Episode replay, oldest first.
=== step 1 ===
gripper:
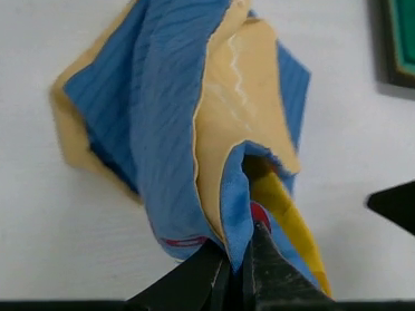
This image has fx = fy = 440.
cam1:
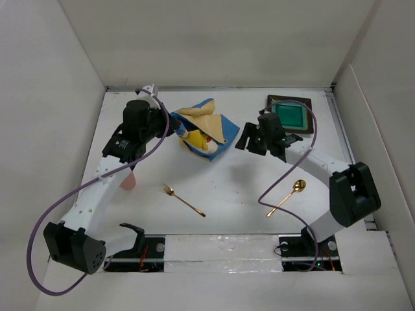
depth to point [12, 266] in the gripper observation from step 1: 0.354 meters
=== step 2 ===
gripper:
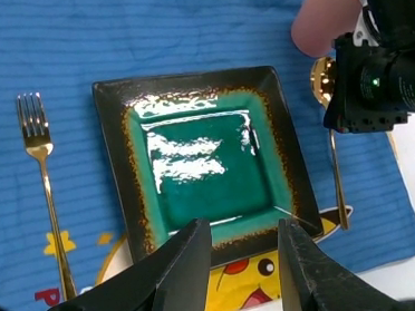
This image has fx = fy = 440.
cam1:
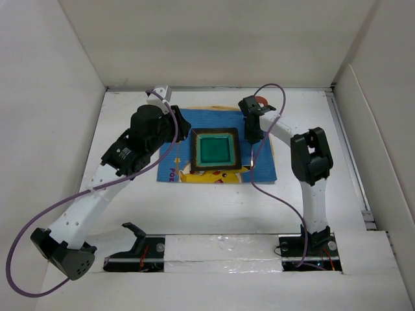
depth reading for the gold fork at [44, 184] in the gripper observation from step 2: 0.426 meters
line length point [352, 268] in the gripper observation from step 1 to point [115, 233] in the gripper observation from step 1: 0.266 meters
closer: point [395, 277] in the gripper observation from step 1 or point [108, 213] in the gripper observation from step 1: point [108, 213] in the gripper observation from step 1
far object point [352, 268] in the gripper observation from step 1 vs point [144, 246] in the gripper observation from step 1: point [352, 268] in the gripper observation from step 1
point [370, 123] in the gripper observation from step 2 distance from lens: 0.428 meters
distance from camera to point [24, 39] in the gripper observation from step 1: 0.396 meters
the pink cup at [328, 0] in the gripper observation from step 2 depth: 0.462 meters
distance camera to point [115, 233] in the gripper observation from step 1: 0.388 meters
